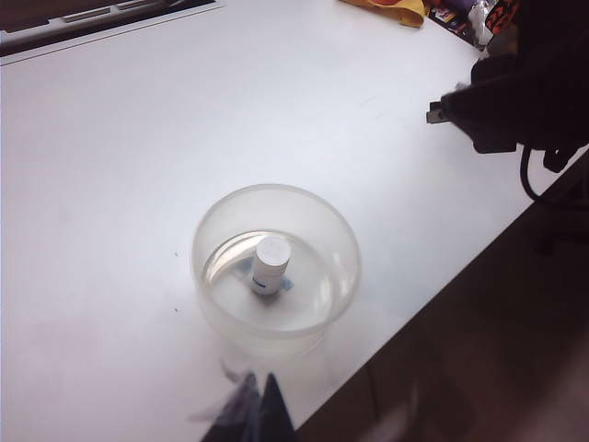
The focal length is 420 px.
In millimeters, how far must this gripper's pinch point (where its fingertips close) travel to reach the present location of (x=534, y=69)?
234

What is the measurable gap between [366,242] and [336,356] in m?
0.142

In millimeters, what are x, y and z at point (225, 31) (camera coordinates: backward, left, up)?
(-650, 120, 295)

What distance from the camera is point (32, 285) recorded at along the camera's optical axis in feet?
1.268

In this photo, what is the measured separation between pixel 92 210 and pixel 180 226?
9.1cm

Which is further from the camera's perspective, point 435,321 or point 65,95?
point 435,321

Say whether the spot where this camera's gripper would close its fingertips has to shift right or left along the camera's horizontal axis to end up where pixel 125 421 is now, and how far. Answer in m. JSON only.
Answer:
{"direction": "left", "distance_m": 0.136}

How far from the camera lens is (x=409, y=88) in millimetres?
672

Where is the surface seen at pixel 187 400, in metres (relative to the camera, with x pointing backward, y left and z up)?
(-0.363, 0.099, -0.154)

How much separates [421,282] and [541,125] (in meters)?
0.269

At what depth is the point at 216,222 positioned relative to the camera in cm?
45.6

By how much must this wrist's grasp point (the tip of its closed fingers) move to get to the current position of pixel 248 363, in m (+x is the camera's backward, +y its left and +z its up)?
(-0.295, 0.041, -0.093)

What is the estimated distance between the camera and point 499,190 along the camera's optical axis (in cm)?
58.9

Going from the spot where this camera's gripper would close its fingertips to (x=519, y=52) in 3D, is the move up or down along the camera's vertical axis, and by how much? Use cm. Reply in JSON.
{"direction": "up", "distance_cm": 14.1}

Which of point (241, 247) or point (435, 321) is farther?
point (435, 321)

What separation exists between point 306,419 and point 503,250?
1.325 meters

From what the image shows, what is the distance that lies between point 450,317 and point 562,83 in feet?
3.852

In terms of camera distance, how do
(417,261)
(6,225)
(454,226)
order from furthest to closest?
(454,226) → (417,261) → (6,225)

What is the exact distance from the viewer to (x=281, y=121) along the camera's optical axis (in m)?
0.572

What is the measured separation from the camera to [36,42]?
1.811 ft

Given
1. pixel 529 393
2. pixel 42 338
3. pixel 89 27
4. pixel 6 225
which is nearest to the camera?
pixel 42 338

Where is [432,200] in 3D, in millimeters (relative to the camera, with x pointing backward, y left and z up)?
(-552, -171, 29)

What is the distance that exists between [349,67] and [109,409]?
0.565 m

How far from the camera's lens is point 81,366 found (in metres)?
0.359

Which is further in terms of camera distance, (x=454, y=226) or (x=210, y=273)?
(x=454, y=226)

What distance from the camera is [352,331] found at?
1.407 feet

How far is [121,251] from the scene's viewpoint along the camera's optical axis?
422 mm
